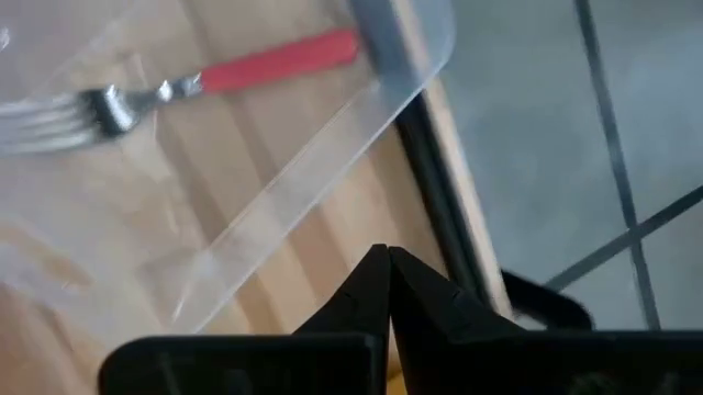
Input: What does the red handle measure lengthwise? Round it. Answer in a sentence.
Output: Tip to tip, the red handle measures about 4 inches.
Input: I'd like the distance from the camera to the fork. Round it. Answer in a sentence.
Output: From the lens, the fork is about 7 inches away.
